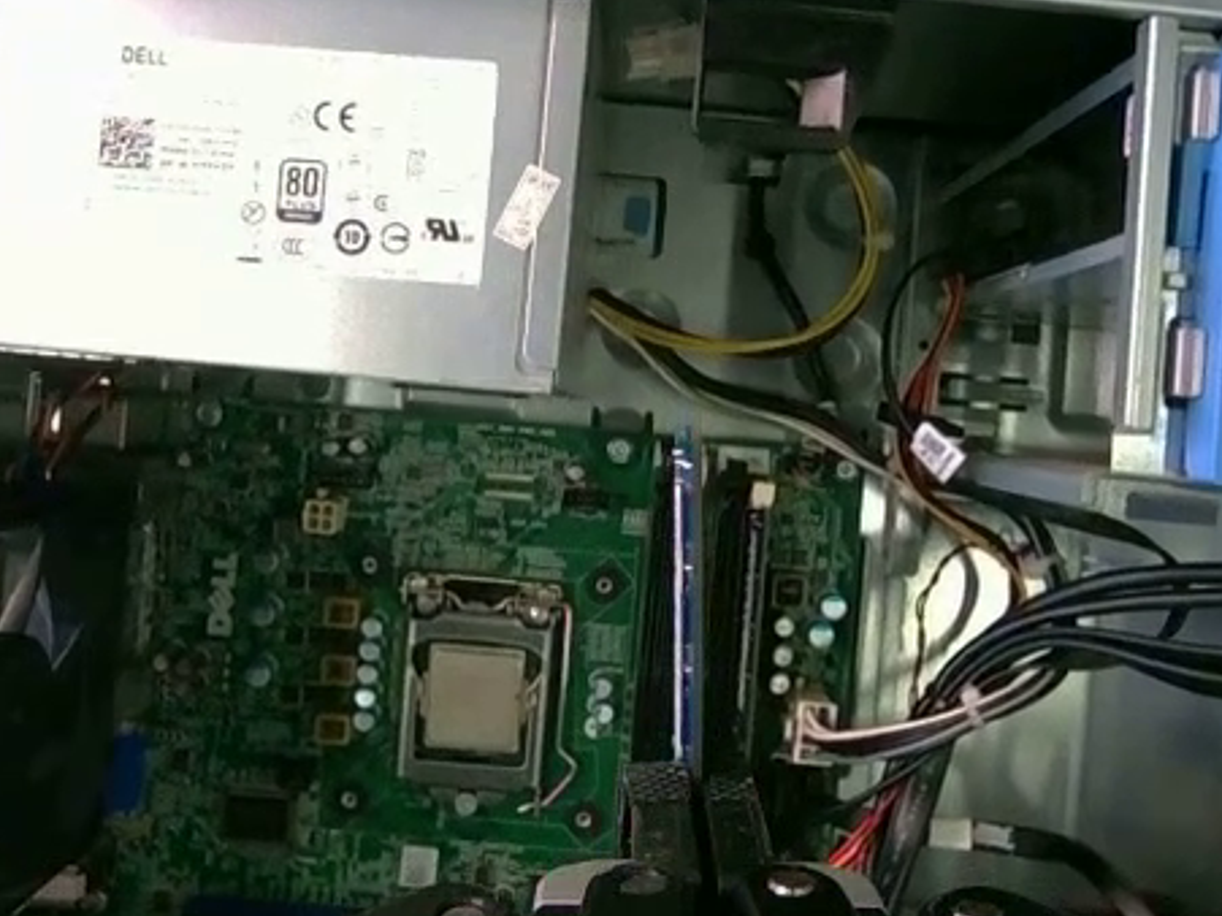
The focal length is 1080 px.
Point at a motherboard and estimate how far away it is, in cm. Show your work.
Location: (377, 689)
Edge pixels: (134, 655), (633, 699)
Size in pixels = sqrt((633 - 134)^2 + (699 - 655)^2) = 501 px
True size: about 15.9 cm
Distance from the camera = focal length * true size / size in pixels = 1080 * 15.9 / 501 = 34.3 cm
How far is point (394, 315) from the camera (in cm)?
20.3
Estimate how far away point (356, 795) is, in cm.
33.9
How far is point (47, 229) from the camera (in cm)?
20.3
